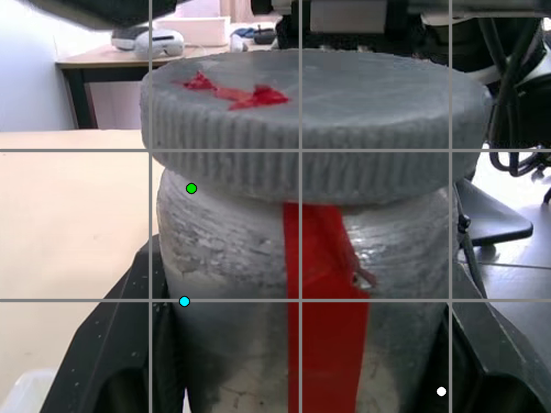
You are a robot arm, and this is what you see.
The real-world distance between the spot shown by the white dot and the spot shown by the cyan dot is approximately 1.6 inches.
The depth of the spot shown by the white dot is 2.6 inches.
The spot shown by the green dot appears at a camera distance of 2.4 inches.
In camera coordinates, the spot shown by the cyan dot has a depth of 2.5 inches.
